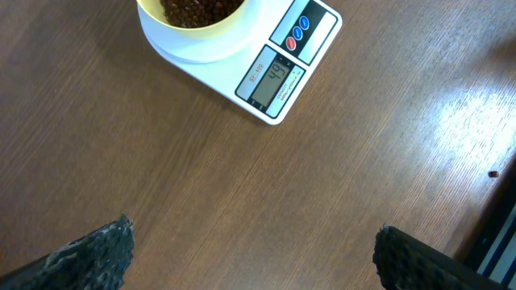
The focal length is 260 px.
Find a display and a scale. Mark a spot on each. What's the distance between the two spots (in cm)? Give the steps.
Display: pixel (278, 72), depth ≈ 29.5 cm
Scale: pixel (255, 64), depth ≈ 29.3 cm
Offset across the image ≈ 2.8 cm
Depth offset = 29.5 - 29.3 = 0.2 cm
Distance = √(offset across the image² + depth offset²) = √(2.8² + 0.2²) = 2.8 cm
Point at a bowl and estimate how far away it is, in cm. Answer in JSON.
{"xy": [214, 31], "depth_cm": 24.9}
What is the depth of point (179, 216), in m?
0.305
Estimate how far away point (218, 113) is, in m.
0.313
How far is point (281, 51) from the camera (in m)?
0.296
